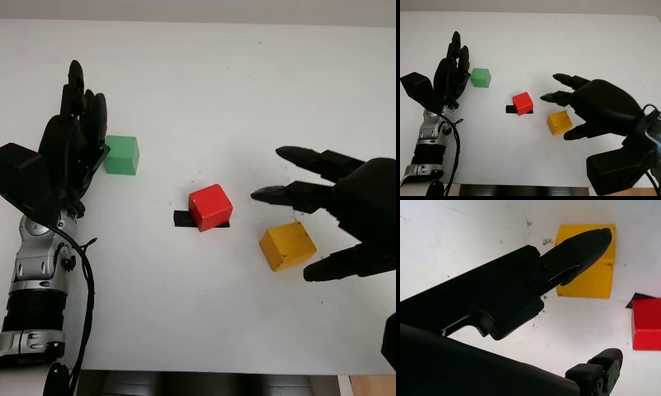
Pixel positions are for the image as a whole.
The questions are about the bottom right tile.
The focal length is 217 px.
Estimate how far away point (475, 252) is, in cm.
24.5
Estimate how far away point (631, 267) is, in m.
0.226
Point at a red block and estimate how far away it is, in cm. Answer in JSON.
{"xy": [656, 323], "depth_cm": 23.1}
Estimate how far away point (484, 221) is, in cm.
21.3
